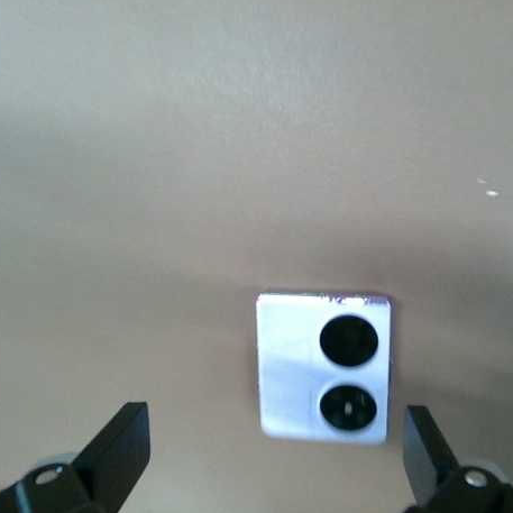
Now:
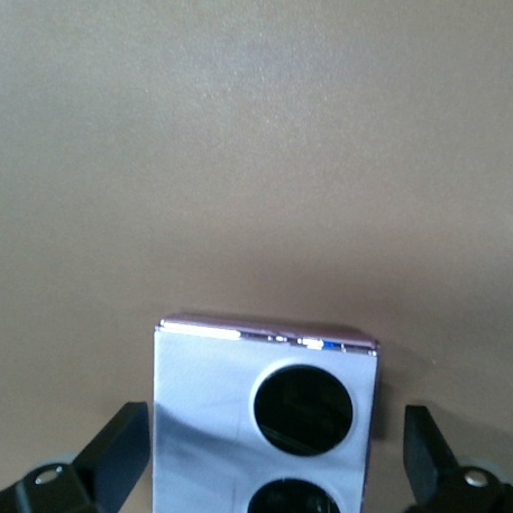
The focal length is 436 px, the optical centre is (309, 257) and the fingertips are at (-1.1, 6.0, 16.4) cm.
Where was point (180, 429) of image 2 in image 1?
[275, 359]
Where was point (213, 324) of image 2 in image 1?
[292, 294]
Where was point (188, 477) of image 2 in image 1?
[282, 388]
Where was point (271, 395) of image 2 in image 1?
[329, 333]
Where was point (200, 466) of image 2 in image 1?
[289, 380]
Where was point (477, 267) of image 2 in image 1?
[448, 248]
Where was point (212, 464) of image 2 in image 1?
[296, 378]
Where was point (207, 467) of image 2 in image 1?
[293, 381]
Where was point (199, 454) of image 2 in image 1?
[287, 373]
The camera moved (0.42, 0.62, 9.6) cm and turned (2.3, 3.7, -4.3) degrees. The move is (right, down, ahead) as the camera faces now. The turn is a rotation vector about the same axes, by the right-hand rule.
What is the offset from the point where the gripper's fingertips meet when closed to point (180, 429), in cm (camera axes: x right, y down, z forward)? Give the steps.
Same point in image 1: (275, 359)
Lens distortion: small
With the camera's turn undone = (275, 359) rotated by (-2.3, -3.7, 4.3) degrees = (238, 375)
Shift in x = 238 - 180 = 58 px
Pixels from centre = 238 - 309 = -71 px
Depth = (focal length × move right - pixels from centre × move ahead) / shift = (436 × 0.42 - (-71) × 9.6) / 58 = (183.12 - (-681.6)) / 58 = 864.72 / 58 = 14.9 cm
Right of the camera = (x - centre x) × depth / focal length = (180 - 309) × 14.9 / 436 = -4.4 cm
Down from the camera = (y - centre y) × depth / focal length = (429 - 257) × 14.9 / 436 = 5.9 cm
From the fingertips = (right, down, depth) - fingertips = (-4.4, 5.9, 14.9) - (-1.1, 6.0, 16.4) = (-3.3, -0.1, -1.5) cm
Would the fingertips close on that exact spot? maybe
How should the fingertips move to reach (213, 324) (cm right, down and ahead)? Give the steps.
Same point in image 1: (292, 294)
Lens distortion: small
With the camera's turn undone = (292, 294) rotated by (-2.3, -3.7, 4.3) degrees = (260, 309)
Shift in x = 260 - 213 = 47 px
Pixels from centre = 260 - 309 = -49 px
Depth = (focal length × move right - pixels from centre × move ahead) / shift = (436 × 0.42 - (-49) × 9.6) / 47 = (183.12 - (-470.4)) / 47 = 653.52 / 47 = 13.9 cm
Right of the camera = (x - centre x) × depth / focal length = (213 - 309) × 13.9 / 436 = -3.1 cm
Down from the camera = (y - centre y) × depth / focal length = (324 - 257) × 13.9 / 436 = 2.1 cm
From the fingertips = (right, down, depth) - fingertips = (-3.1, 2.1, 13.9) - (-1.1, 6.0, 16.4) = (-2.0, -3.9, -2.5) cm
Would the fingertips close on that exact spot? no
